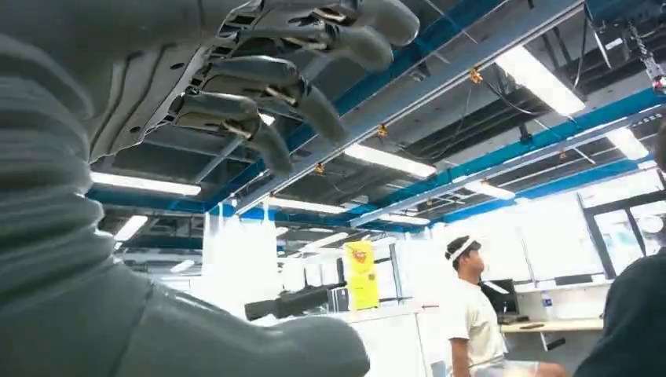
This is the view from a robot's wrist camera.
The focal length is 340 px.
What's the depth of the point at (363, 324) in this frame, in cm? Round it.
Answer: 51 centimeters
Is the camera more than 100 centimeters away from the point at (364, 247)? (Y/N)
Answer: N
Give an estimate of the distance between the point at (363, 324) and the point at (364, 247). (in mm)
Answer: 165 millimeters
